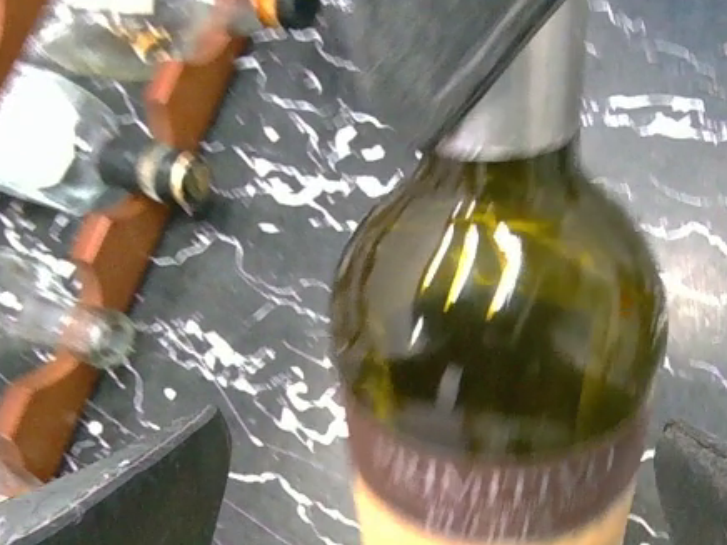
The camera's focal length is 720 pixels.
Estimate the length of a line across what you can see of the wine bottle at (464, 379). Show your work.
True span ≈ 6.7 cm
Edge pixels: (346, 397), (665, 351)
Span in pixels = √((665 − 346)² + (397 − 351)²) = 322 px
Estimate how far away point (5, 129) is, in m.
0.375
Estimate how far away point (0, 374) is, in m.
0.394
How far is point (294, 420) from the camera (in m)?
0.353
